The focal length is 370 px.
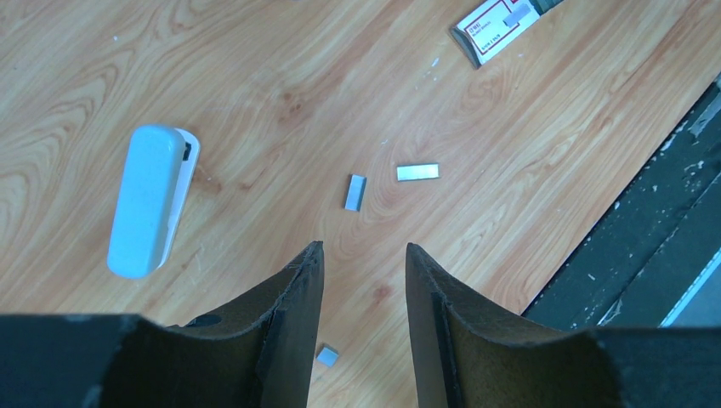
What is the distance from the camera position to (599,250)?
0.342m

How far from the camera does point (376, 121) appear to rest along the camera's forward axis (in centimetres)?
30.1

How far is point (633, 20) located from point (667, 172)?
14.6cm

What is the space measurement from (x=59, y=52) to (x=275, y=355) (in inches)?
12.22

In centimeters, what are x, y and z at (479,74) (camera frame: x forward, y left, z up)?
(31.3, -9.7, 11.4)

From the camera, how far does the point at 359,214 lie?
0.304m

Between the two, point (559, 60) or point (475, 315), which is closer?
point (475, 315)

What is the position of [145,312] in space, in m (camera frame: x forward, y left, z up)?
(0.280, 0.170, -0.081)

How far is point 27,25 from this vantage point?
0.836 ft

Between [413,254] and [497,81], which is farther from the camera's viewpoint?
[497,81]

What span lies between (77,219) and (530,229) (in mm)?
366

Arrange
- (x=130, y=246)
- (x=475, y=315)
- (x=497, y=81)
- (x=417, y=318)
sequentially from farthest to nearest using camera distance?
(x=497, y=81) → (x=130, y=246) → (x=417, y=318) → (x=475, y=315)

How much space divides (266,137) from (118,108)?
0.108 meters

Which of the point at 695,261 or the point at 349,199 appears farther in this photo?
the point at 695,261

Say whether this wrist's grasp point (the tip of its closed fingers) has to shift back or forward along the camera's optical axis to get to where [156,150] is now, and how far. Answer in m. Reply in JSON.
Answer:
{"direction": "forward", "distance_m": 0.075}

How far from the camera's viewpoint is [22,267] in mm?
264

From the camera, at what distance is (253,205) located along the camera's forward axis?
28.9cm

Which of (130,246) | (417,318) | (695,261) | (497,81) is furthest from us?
(695,261)

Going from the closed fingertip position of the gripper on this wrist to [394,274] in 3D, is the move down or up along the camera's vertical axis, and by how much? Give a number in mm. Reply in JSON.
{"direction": "down", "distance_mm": 40}

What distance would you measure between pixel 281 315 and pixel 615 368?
6.1cm

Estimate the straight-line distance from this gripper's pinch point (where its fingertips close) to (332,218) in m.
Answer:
0.153

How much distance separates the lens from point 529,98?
1.058 feet

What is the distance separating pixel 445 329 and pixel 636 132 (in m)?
0.370

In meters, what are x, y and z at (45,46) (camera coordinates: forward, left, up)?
(0.257, 0.228, 0.114)

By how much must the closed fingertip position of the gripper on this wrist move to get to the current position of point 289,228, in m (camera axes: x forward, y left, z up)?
(0.145, 0.061, 0.001)

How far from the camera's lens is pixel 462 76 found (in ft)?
1.019

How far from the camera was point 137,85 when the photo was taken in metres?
0.269
